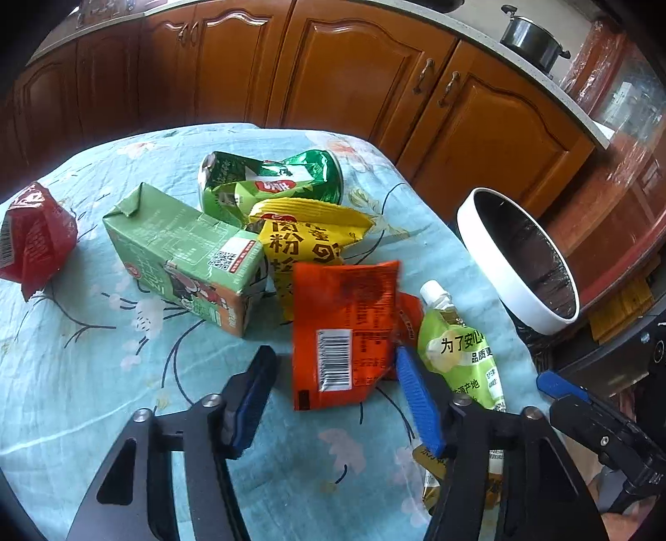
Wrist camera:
- Suppose the green spout pouch was accidentally set down in the orange wrapper's spot. To return it, should it go right or left in this view? Format: JSON
- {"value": "right"}
- To widen the gap between the orange wrapper and the green spout pouch, which way in the picture should the orange wrapper be slid, right or left? Format: JSON
- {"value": "left"}
